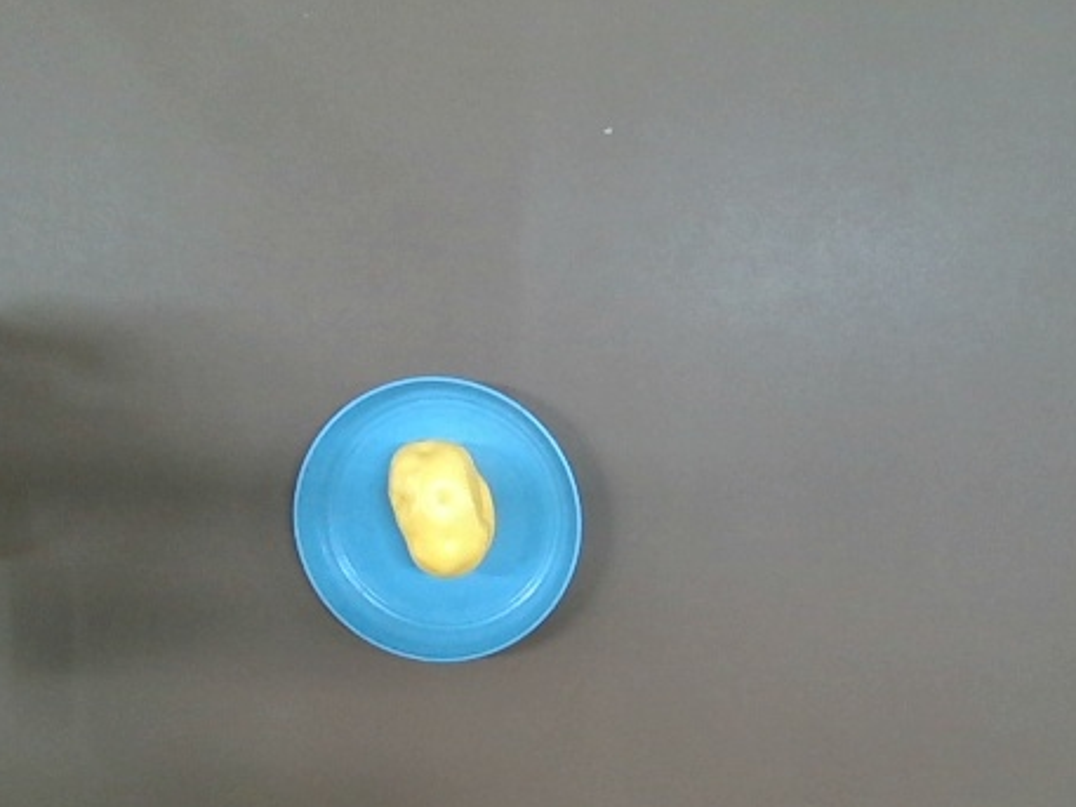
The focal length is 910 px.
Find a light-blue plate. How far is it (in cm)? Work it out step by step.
Location: (420, 617)
Opposite edges: (295, 518), (580, 518)
Span in pixels = 580 - 295 = 285 px
Real span ≈ 19.7 cm
Depth = focal length · real span / span in pixels = 910 · 19.7 / 285 = 62.9 cm
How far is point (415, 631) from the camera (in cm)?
64.6
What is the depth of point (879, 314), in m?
0.609
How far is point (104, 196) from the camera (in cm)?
61.4
